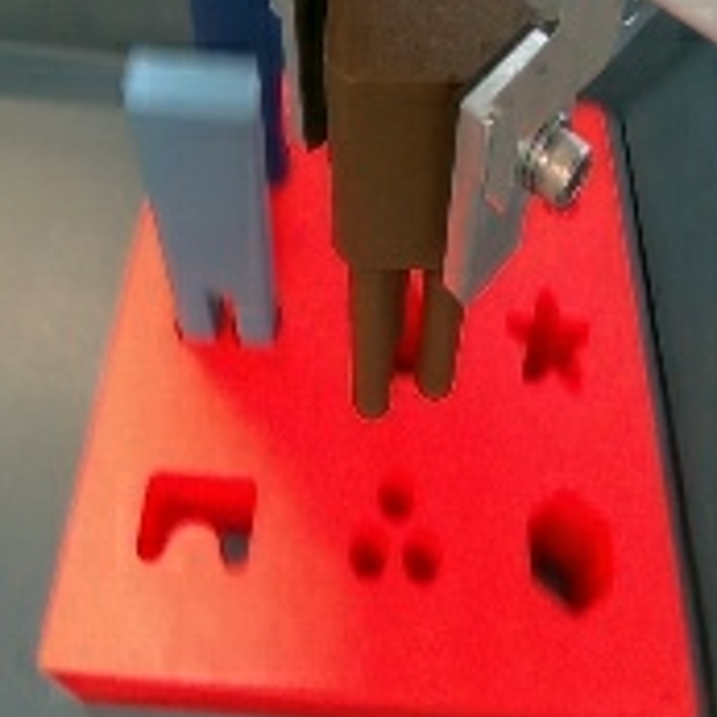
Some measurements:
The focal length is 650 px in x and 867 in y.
The point at (271, 126) sits 287 mm from the camera.
The Euclidean distance from the point at (180, 445) to the point at (118, 159) measures 179 mm.
By my estimate, the point at (180, 445) is 259 mm from the camera.
Straight-line distance, the point at (271, 126) to the point at (412, 574): 156 mm.
Checking the point at (412, 574) against the point at (118, 159), the farther from the camera turns out to be the point at (118, 159).
In this image, the depth of the point at (350, 105) is roughly 123 mm.
The point at (495, 163) lies at roughly 114 mm from the camera.
Going straight from the point at (495, 163) to the point at (26, 677) covers 256 mm.
